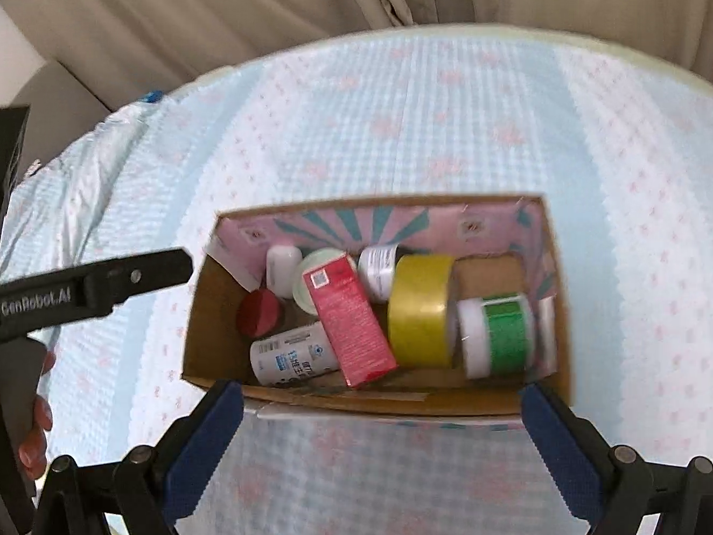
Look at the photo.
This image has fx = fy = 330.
Cropping away the half of the image without the green label at pixel [505, 320], which half would be kept, right or left?

Right.

Which would take more copies to span the length of a table: the cardboard box at pixel [500, 238] or the green label at pixel [505, 320]?

The green label.

Using clock directions with 12 straight ahead, is the green label at pixel [505, 320] nearer 9 o'clock or 3 o'clock for someone in front of the camera facing it?

9 o'clock.

At the same range, which of the cardboard box at pixel [500, 238] or the red box at pixel [352, 330] would return more points to a depth camera?

The cardboard box.

